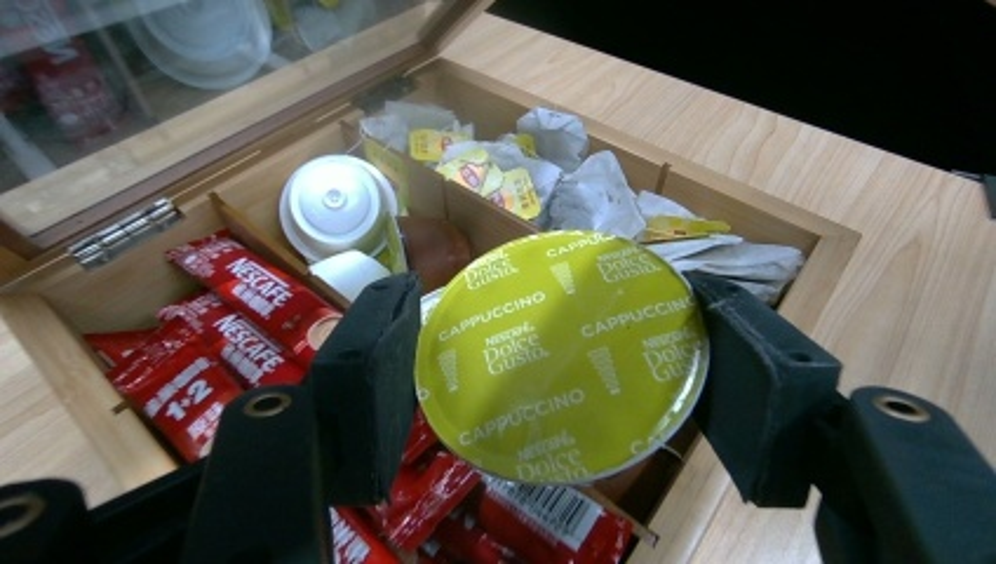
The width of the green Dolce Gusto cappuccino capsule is 4.6 cm.
